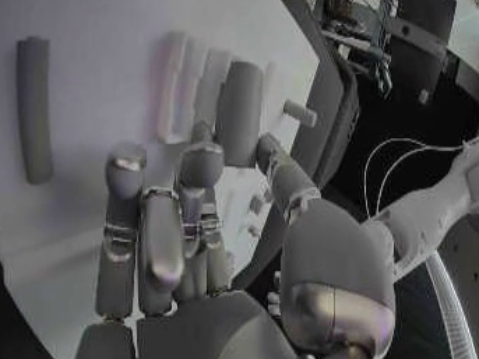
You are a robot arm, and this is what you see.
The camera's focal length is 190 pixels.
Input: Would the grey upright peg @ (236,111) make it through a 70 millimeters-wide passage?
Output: yep
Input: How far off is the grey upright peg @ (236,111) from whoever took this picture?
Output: 4.9 inches
